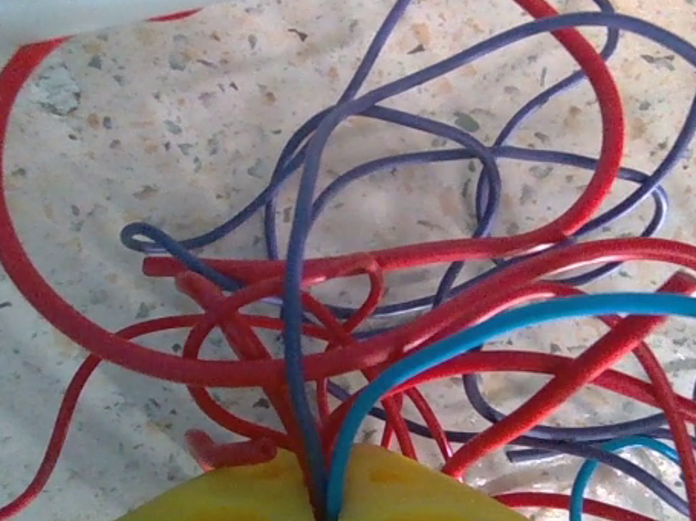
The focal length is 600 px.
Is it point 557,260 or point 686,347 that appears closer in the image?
point 557,260

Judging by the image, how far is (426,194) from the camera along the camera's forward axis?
0.110 m

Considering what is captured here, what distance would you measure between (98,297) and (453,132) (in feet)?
0.228

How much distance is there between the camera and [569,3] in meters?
0.114

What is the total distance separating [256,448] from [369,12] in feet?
0.253

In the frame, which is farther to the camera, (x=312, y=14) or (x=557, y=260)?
(x=312, y=14)

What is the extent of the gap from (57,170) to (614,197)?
0.102 meters

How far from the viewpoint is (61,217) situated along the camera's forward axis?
10.0cm

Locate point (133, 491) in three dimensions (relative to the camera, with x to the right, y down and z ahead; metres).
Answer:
(-0.038, 0.041, 0.104)

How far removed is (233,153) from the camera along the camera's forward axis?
0.105 m

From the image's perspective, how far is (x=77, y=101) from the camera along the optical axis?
10.0cm

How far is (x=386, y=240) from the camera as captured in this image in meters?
0.109

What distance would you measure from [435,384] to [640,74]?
2.80 inches

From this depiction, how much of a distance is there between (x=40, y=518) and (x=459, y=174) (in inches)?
3.82

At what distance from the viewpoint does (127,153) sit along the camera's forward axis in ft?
0.334

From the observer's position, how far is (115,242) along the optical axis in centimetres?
10.2

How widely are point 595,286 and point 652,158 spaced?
27 millimetres

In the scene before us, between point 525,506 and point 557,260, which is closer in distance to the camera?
point 557,260

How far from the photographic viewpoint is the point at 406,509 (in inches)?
2.78

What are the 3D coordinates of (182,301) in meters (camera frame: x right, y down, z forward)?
(-0.029, 0.007, 0.104)

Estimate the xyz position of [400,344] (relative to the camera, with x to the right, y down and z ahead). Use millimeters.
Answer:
(6, 10, 69)
